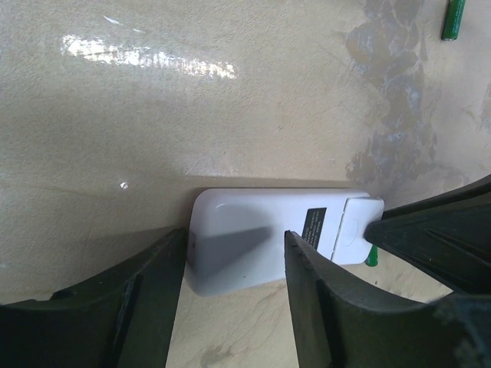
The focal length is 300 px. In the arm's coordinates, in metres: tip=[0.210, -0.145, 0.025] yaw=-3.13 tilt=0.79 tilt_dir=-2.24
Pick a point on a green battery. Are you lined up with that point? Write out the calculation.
Green battery: pixel (456, 17)
Going straight down, the gripper lands at: (234, 235)
Error right in the picture ≈ 0.203 m
Error up in the picture ≈ 0.132 m
Picture right, in the arm's axes = (cos(yaw), sin(yaw)) = (cos(-3.13), sin(-3.13)) = (-1.000, -0.012)
Picture up, in the arm's axes = (-sin(yaw), cos(yaw)) = (0.012, -1.000)
Move = error right × picture right + error up × picture up = 0.203 × (-1.000, -0.012) + 0.132 × (0.012, -1.000) = (-0.201, -0.134) m
Goal = tip + move = (0.210, -0.145) + (-0.201, -0.134) = (0.009, -0.279) m
Length of the move = √((-0.201)² + (-0.134)²) = 0.242 m
Lined up (within 0.02 m)? 0.242 ≥ 0.02, so no
